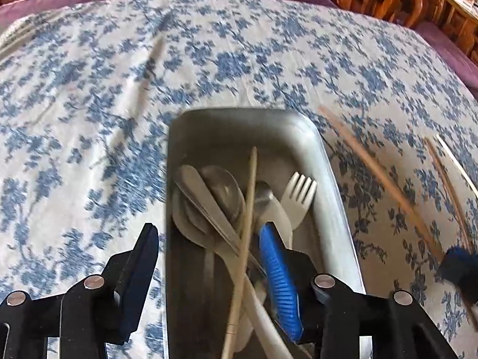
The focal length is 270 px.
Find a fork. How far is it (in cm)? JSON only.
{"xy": [300, 191], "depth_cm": 21.9}
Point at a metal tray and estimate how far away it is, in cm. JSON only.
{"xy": [221, 136], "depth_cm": 24.2}
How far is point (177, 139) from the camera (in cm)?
21.5
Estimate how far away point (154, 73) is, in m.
0.330
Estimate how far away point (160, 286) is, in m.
0.186
